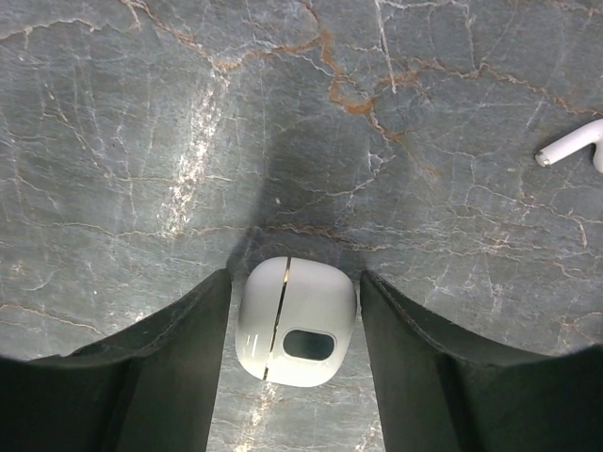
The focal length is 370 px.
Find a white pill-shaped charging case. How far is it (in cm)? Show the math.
Pixel: (298, 303)
Opposite edges: (283, 383), (307, 261)
Size in the image = √((307 − 283)² + (383 − 261)²) = 124 px
Physical size ≈ 4.9 cm
Distance = focal length × physical size / size in the image = 370 × 4.9 / 124 = 14.6 cm
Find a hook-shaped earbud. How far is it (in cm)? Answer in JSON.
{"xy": [589, 134], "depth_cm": 12.3}
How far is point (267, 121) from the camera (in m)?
0.13
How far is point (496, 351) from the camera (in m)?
0.07
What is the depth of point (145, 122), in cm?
13.4
